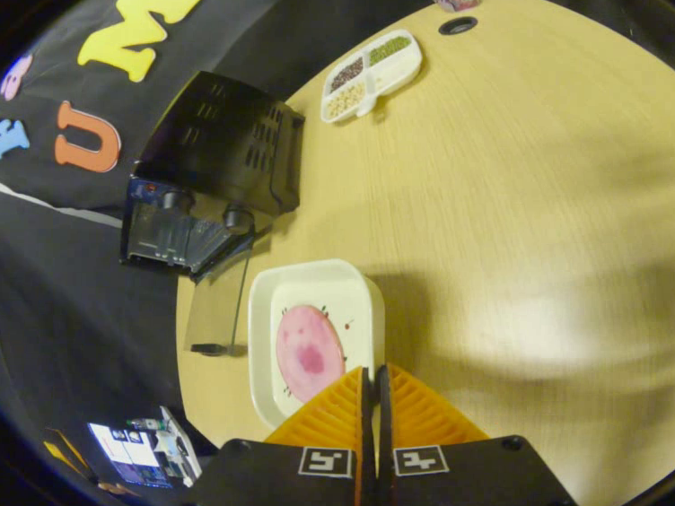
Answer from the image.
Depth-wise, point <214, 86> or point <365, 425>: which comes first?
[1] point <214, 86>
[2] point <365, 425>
[2]
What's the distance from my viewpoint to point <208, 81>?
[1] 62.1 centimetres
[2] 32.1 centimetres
[2]
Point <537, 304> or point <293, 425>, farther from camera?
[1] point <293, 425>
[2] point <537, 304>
[2]
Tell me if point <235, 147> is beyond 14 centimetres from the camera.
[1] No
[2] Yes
[2]
